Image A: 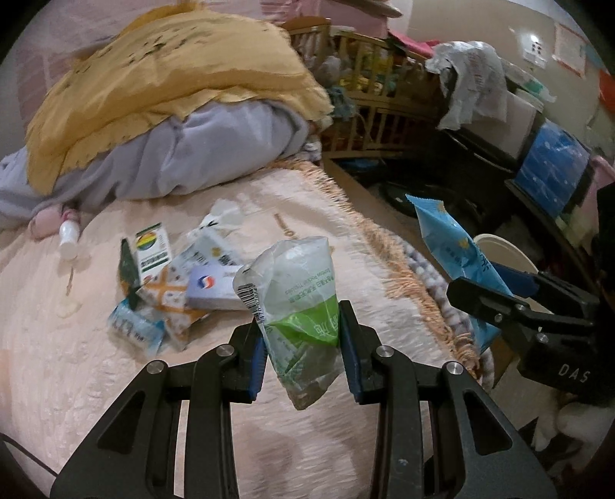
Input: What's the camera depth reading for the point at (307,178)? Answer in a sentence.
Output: In camera coordinates, the point at (307,178) has a depth of 375 mm.
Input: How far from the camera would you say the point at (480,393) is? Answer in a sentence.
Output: The distance between the lens and the point at (480,393) is 49 mm.
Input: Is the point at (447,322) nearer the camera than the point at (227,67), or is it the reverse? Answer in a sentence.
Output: Of the point at (447,322) and the point at (227,67), the camera is closer to the point at (447,322).
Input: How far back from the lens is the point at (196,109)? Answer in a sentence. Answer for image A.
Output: The point at (196,109) is at a depth of 284 mm.
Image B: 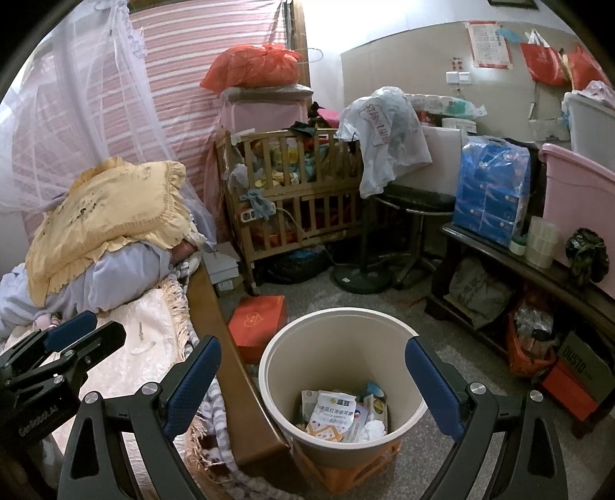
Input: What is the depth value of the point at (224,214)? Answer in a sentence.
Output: Along the camera's viewing axis, the point at (224,214) is 1507 mm out.
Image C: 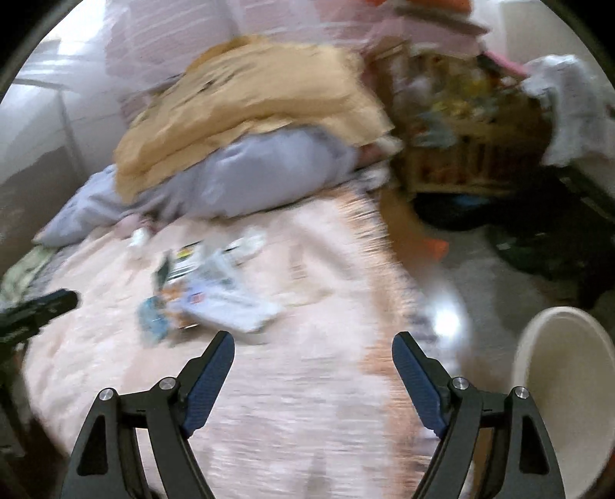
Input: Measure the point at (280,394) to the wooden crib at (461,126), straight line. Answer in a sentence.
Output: The 3D distance between the point at (280,394) and the wooden crib at (461,126) comes to 1023 mm.
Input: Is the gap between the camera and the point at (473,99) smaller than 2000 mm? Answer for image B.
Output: yes
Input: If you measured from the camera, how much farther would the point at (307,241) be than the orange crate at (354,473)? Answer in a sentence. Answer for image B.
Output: The difference in camera distance, the point at (307,241) minus the orange crate at (354,473), is 912 mm.
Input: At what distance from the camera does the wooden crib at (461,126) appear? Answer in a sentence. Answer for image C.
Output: The wooden crib at (461,126) is at a depth of 652 mm.
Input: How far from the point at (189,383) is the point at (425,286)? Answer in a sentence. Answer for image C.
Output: As the crow flies, the point at (425,286) to the point at (189,383) is 252 mm.
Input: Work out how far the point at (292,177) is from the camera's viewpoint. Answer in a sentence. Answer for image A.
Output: The point at (292,177) lies at roughly 372 mm from the camera.
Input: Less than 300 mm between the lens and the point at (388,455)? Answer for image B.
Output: no
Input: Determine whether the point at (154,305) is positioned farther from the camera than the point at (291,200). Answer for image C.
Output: no
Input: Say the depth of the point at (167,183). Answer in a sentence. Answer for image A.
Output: The image puts the point at (167,183) at a depth of 299 mm.
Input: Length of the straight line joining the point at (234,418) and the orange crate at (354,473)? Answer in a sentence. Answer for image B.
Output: The vector from the point at (234,418) to the orange crate at (354,473) has a length of 324 mm.
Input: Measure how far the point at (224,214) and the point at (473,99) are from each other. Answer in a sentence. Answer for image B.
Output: The segment joining the point at (224,214) and the point at (473,99) has a length of 1743 mm.
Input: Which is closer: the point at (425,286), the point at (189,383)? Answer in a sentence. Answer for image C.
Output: Of the point at (425,286) and the point at (189,383), the camera is closer to the point at (189,383).
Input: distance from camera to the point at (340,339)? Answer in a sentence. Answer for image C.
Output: The point at (340,339) is at a depth of 217 mm.
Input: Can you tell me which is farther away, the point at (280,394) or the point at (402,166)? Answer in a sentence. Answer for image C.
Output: Of the point at (280,394) and the point at (402,166), the one farther from the camera is the point at (402,166).
